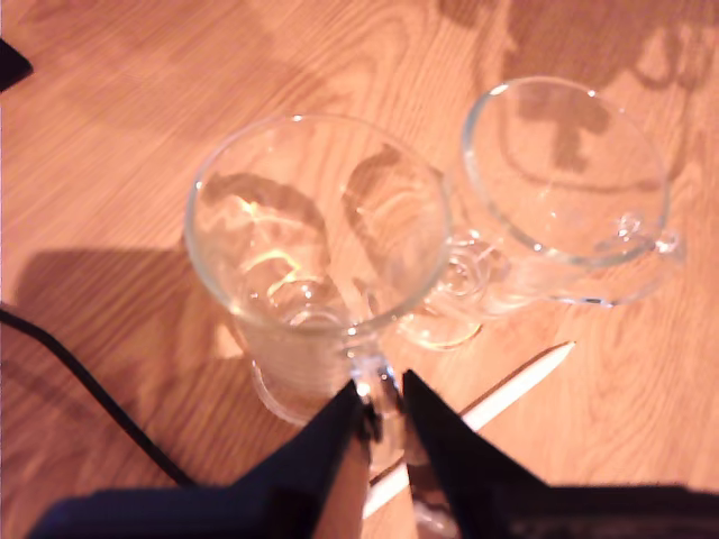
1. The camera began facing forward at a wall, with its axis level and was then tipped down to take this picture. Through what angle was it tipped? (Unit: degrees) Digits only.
65
